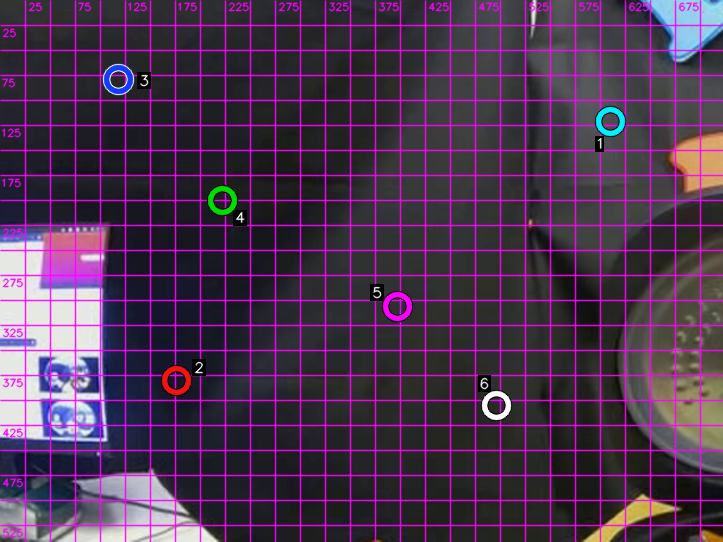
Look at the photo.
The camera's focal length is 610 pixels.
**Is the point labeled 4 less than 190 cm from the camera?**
yes

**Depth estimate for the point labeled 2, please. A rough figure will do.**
~84 cm

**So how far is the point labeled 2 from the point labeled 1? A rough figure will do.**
~88 cm

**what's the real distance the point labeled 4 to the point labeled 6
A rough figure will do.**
~60 cm

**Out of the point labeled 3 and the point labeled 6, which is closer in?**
the point labeled 3

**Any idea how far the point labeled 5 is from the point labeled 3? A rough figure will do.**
~61 cm

